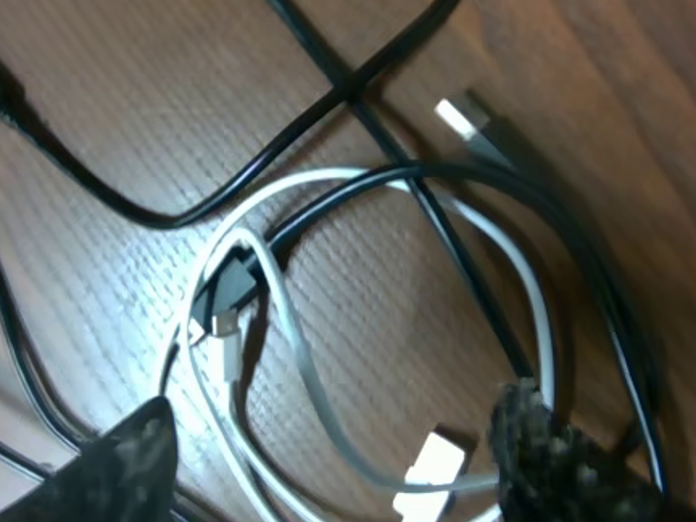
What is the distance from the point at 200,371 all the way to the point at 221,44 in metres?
0.11

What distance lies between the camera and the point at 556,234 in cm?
14.8

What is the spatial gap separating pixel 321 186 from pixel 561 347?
84 millimetres

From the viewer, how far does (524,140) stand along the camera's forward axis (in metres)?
0.15

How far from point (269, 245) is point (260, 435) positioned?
0.209ft

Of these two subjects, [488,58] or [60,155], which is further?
[60,155]

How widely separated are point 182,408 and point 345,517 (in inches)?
2.56

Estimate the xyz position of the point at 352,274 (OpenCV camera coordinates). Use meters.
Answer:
(0.001, 0.004, 0.160)

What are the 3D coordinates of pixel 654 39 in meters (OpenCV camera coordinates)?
(0.080, -0.058, 0.139)

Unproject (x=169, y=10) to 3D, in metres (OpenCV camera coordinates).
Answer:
(-0.057, -0.080, 0.162)

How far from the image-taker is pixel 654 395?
0.15 metres

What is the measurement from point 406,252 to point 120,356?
0.347 ft

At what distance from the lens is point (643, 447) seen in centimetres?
14.9

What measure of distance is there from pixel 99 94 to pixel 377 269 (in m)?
0.11

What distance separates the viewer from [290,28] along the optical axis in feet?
0.51

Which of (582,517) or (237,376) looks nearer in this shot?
(582,517)

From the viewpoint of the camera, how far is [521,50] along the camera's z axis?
14.5 centimetres

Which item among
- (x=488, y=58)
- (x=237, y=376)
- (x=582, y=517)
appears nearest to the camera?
(x=582, y=517)

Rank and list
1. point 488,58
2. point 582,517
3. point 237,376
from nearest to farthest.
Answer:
point 582,517
point 488,58
point 237,376

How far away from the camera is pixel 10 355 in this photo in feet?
0.61

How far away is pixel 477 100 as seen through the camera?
14.9 centimetres

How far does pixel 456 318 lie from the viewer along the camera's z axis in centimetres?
15.6

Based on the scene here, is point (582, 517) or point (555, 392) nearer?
point (582, 517)
